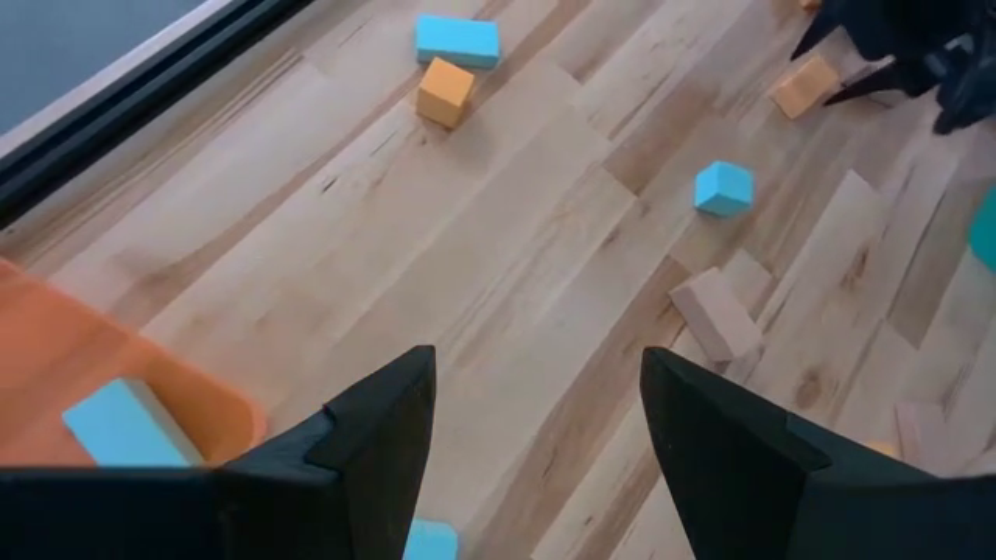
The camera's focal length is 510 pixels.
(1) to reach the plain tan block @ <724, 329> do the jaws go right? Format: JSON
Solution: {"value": true}
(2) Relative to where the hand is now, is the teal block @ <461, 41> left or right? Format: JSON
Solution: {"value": "left"}
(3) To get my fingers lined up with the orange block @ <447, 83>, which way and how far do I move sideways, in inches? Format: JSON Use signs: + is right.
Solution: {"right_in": -1.9}
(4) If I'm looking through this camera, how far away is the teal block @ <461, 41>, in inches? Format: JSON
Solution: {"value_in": 14.6}
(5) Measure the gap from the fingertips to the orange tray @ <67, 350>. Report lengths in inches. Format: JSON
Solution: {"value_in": 12.2}
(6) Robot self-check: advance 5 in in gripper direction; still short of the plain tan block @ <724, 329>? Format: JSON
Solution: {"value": true}
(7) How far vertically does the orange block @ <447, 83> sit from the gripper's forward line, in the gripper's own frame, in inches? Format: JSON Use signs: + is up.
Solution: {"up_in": 2.7}
